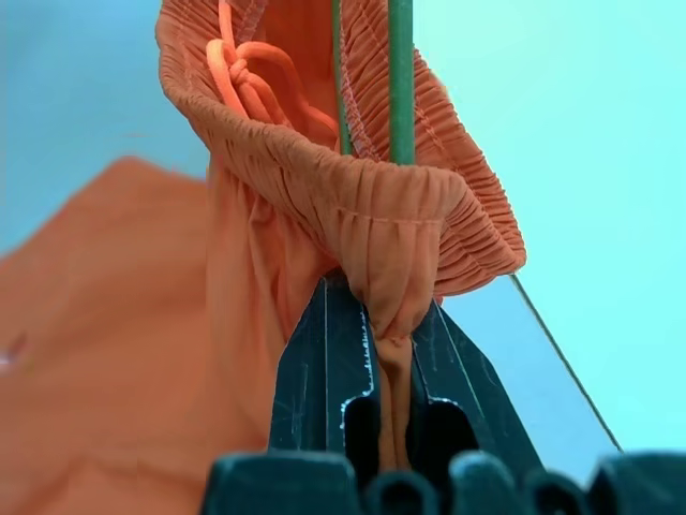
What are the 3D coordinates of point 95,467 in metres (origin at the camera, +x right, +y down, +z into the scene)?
(-0.108, 0.094, 0.187)

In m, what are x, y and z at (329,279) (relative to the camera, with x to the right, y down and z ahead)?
(-0.001, 0.004, 0.078)

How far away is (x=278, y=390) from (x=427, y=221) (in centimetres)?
3.3

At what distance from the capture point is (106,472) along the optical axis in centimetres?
18.6

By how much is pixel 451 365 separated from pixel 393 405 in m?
0.011

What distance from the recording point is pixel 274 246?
11.0 centimetres

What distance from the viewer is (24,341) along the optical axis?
20.7cm

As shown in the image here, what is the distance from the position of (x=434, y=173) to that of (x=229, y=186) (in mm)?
75

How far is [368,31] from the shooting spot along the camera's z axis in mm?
116

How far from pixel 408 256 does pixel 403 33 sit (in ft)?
0.119

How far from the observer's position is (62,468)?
0.617ft

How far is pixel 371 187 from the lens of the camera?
0.063 metres

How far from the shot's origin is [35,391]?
205mm

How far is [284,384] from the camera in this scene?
61 millimetres

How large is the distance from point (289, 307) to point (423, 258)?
52mm

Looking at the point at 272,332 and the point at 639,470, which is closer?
the point at 639,470

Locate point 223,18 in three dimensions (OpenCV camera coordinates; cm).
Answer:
(-3.5, -7.4, 13.0)

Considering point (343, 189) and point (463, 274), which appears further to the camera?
point (463, 274)

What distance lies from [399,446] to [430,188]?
1.56 inches

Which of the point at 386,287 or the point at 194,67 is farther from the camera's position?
the point at 194,67

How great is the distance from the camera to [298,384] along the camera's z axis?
0.061m
